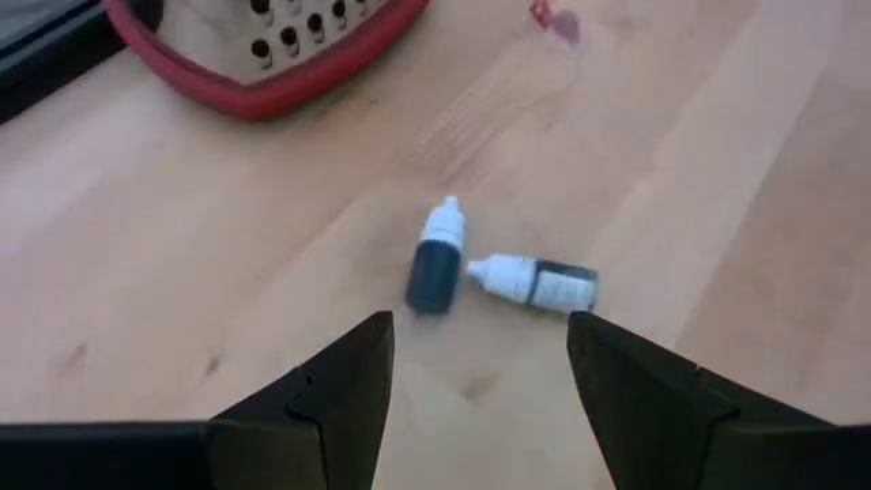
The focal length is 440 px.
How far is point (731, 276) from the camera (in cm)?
18.2
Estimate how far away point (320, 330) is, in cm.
17.2
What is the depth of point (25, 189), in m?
0.198
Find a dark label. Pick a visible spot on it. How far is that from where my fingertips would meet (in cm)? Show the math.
Where the fingertips would meet: at (480, 326), depth ≈ 11.0 cm
Dark label: at (433, 278), depth ≈ 16.6 cm
Forward = object depth - fingertip depth = 16.6 - 11.0 = 5.6 cm
Right of the fingertips ≈ -1.2 cm
Down from the fingertips ≈ -0.8 cm
Straight-line distance = √(forward² + right² + down²) = √(5.6² + (-1.2)² + (-0.8)²) = 5.8 cm
